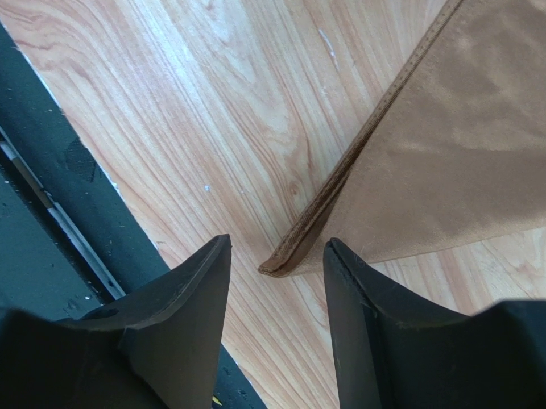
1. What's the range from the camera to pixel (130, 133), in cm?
Around 16.8 centimetres.
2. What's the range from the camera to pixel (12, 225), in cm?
Around 17.7 centimetres.
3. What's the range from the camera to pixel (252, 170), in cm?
Around 17.4 centimetres.
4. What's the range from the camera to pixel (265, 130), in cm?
Around 16.9 centimetres.
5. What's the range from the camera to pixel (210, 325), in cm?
Around 11.1 centimetres.
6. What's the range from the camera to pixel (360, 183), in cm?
Around 17.1 centimetres.
